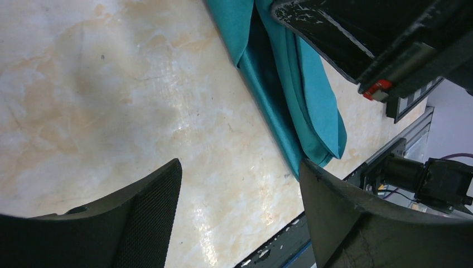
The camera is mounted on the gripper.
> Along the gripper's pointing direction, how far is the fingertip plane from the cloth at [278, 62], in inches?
4.1 inches
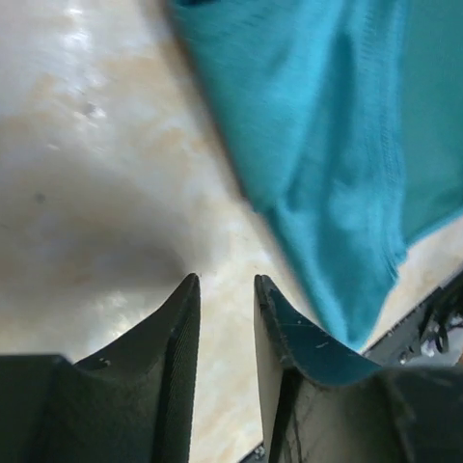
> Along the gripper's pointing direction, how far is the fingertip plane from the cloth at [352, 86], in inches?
2.1 inches
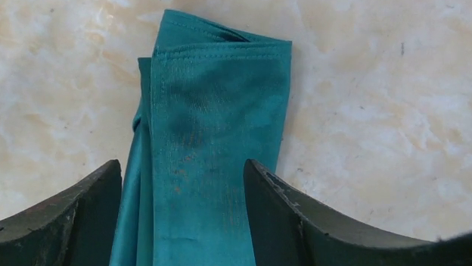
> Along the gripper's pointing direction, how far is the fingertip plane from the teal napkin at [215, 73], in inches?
1.9 inches
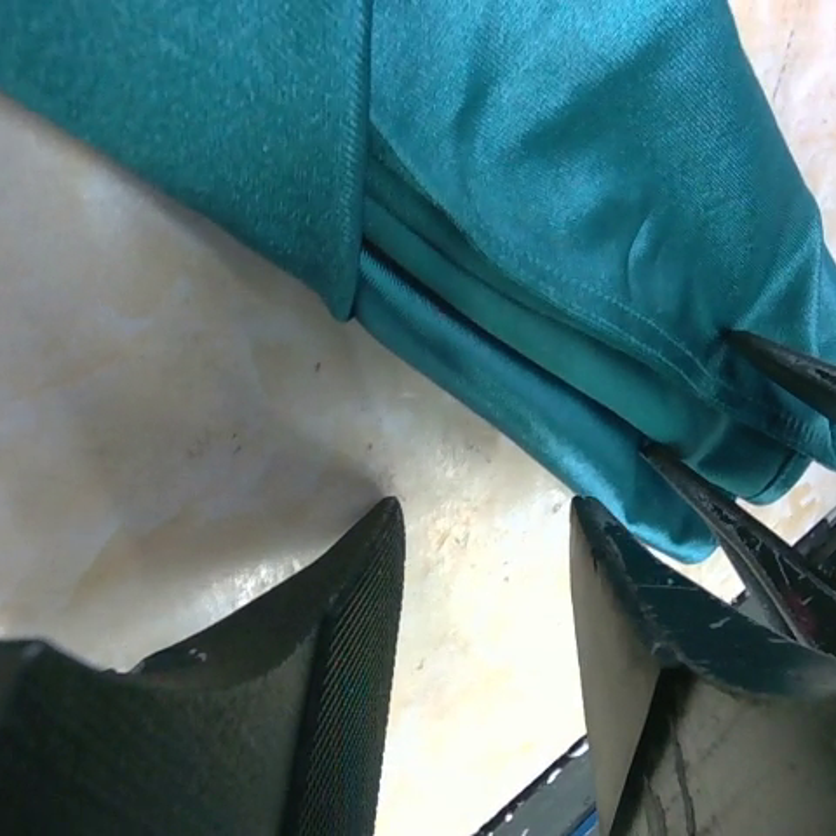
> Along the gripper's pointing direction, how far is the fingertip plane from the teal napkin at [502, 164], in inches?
1.4 inches
